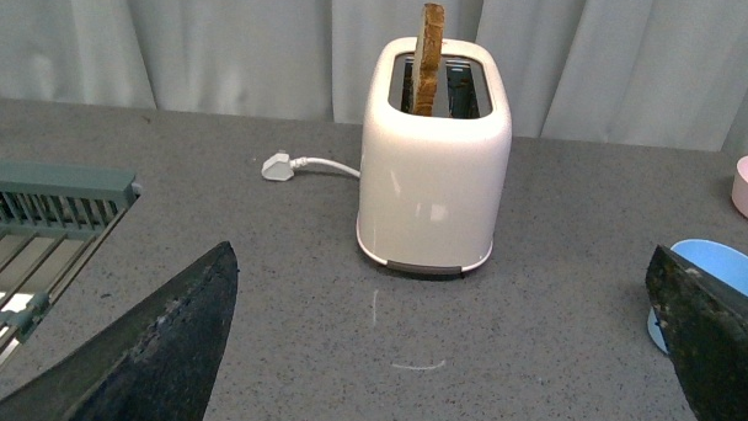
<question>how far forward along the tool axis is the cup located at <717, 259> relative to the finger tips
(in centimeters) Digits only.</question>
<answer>24.7</answer>
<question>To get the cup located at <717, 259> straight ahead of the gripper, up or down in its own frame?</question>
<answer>down</answer>
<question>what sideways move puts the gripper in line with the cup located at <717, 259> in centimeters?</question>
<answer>right by 27.1</answer>
